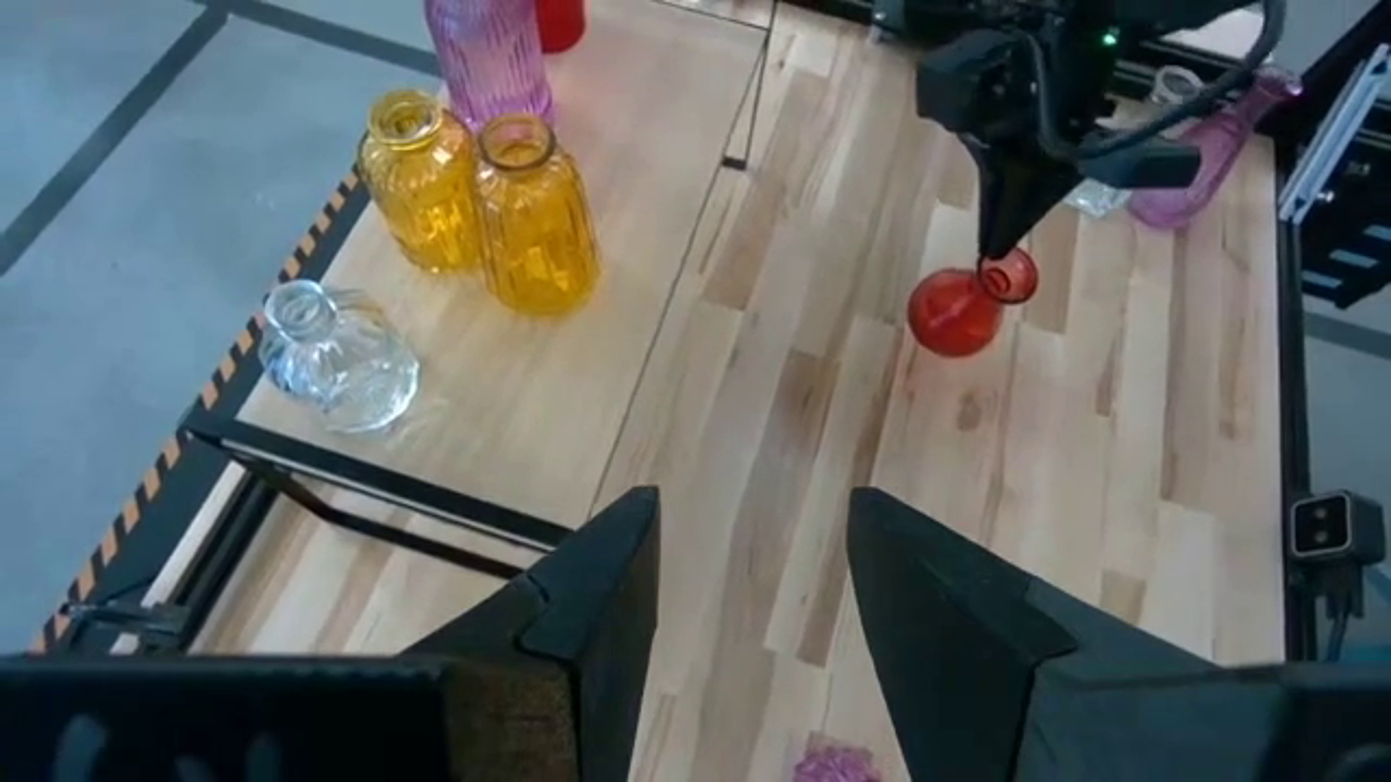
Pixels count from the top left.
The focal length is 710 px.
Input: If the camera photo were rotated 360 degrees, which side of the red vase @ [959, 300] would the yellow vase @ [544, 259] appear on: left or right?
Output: left
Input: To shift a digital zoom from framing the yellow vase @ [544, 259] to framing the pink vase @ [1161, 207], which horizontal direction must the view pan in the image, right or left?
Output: right
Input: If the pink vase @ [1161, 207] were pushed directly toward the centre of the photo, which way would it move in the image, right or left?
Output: left
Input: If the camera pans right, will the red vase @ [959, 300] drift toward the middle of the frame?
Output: yes
